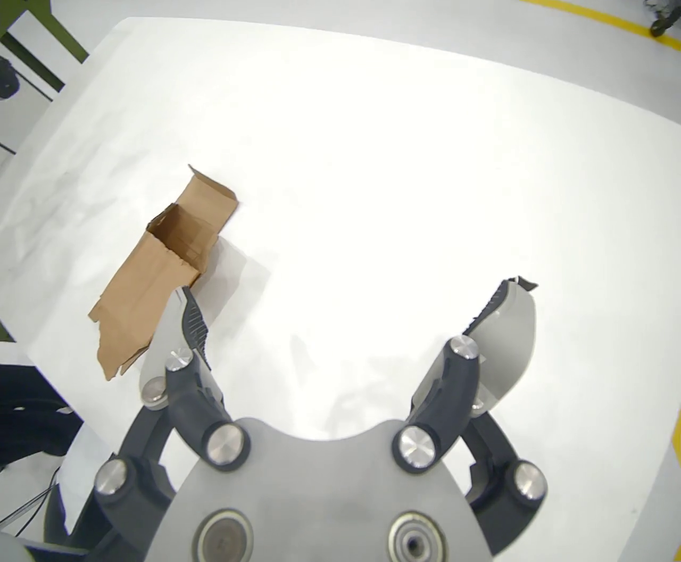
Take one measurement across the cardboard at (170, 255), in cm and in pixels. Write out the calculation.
True size: about 22.7 cm
Edge pixels: (99, 363), (219, 184)
Size in pixels = sqrt((219 - 99)^2 + (363 - 184)^2) = 216 px
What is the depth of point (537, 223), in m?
0.243
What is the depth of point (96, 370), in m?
0.292
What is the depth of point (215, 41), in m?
0.397
